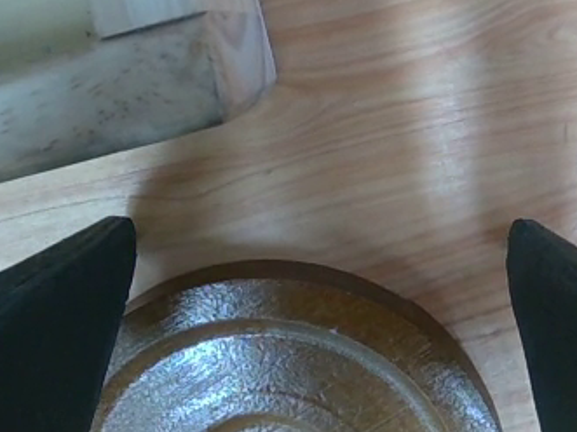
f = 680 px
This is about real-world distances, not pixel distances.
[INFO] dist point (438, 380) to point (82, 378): 7.3 centimetres
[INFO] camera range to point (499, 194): 14.6 centimetres
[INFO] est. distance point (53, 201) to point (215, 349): 4.9 centimetres
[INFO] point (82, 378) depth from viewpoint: 12.8 centimetres
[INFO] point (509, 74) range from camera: 13.9 centimetres
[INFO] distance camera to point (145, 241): 15.8 centimetres
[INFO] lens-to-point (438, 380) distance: 15.0 centimetres
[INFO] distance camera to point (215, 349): 15.4 centimetres
